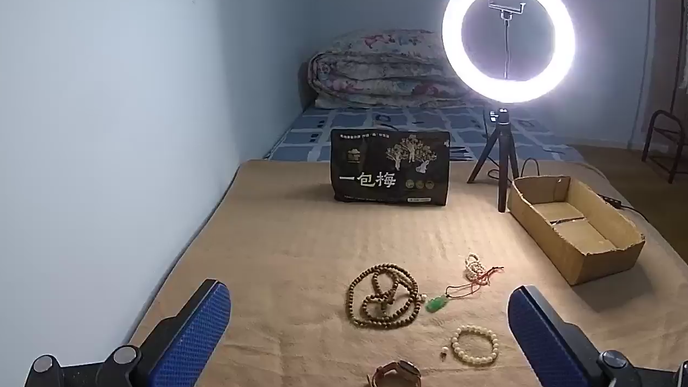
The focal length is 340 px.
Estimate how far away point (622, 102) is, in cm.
175.7
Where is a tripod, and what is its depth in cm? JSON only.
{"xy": [503, 149], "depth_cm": 65.1}
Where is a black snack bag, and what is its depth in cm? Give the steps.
Location: (390, 166)
Edges: (330, 164), (449, 168)
Span in pixels = √((449 − 330)² + (168 − 164)²) = 119 px
Physical span ≈ 23.8 cm
Distance from the camera = focal length × physical span ÷ span in pixels = 340 × 23.8 ÷ 119 = 68.0 cm
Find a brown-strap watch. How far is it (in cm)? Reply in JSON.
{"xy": [395, 384], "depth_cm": 33.4}
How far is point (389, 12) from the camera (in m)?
1.620
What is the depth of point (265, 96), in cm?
98.6
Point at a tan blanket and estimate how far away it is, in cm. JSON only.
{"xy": [310, 238], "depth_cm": 58.0}
